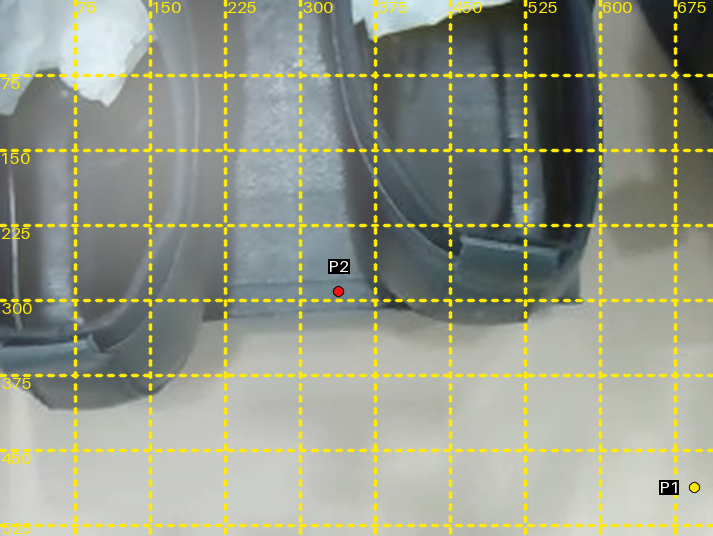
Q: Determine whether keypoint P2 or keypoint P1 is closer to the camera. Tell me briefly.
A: Keypoint P2, by the look of it.
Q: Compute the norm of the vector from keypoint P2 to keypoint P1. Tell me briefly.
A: Somewhere around 175 mm.
